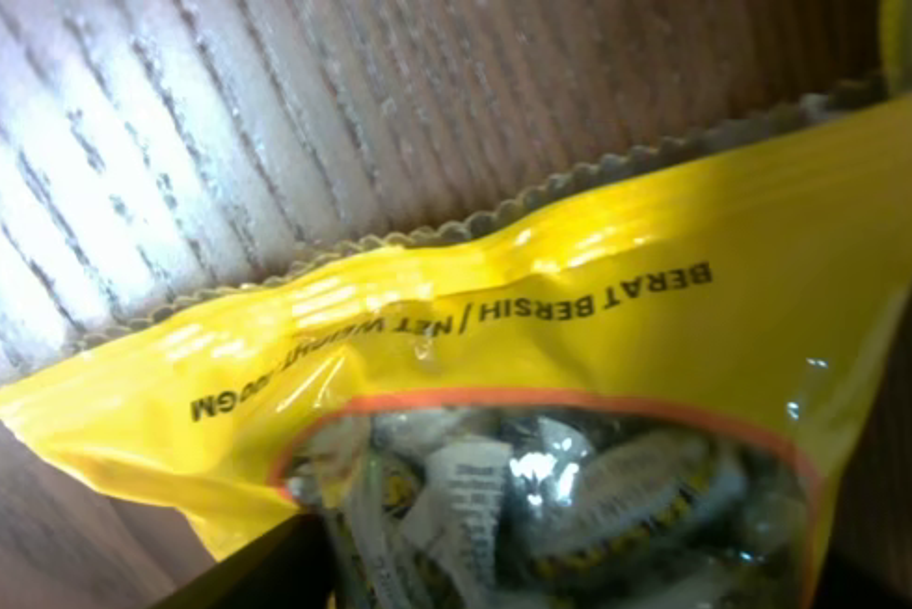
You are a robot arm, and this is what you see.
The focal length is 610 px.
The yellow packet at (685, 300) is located 2 inches from the end effector's fingertips.
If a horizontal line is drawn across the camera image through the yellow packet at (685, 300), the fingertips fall below it.
